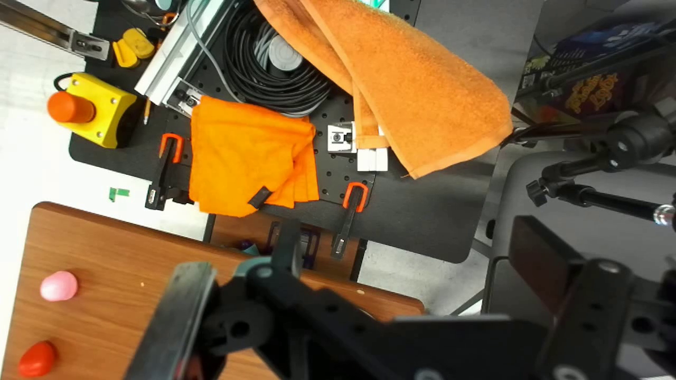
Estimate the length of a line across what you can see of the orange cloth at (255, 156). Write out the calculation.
True size: about 16.5 cm
Edge pixels: (193, 155), (314, 158)
Size in pixels = sqrt((314 - 193)^2 + (158 - 155)^2) = 121 px
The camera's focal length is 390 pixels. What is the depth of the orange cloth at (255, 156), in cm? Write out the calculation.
Distance = focal length * true size / size in pixels = 390 * 16.5 / 121 = 53.2 cm
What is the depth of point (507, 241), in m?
0.743
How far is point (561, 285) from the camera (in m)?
0.128
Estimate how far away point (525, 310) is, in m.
0.755
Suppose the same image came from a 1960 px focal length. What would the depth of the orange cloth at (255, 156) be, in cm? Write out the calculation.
Distance = focal length * true size / size in pixels = 1960 * 16.5 / 121 = 267.3 cm
